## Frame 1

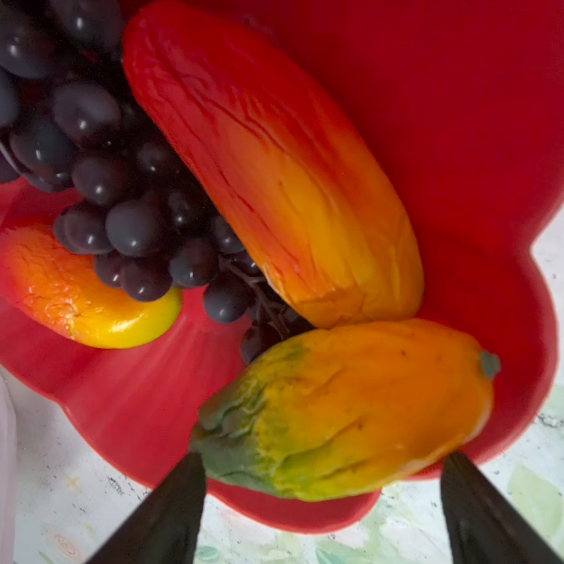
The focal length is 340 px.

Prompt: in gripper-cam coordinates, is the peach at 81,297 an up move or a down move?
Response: up

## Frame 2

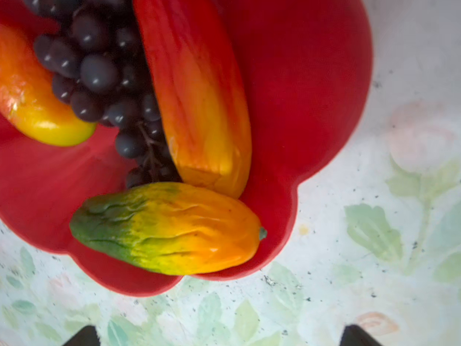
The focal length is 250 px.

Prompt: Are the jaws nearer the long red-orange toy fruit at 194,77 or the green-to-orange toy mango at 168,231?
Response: green-to-orange toy mango

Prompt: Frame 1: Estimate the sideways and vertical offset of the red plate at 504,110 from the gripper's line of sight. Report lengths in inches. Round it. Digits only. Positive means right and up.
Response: (+2, +3)

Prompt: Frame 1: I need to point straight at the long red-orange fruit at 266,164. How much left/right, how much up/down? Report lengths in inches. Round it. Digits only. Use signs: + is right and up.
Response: (-1, +3)

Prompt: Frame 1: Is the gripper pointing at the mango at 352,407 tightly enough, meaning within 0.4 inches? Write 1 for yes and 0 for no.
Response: 0

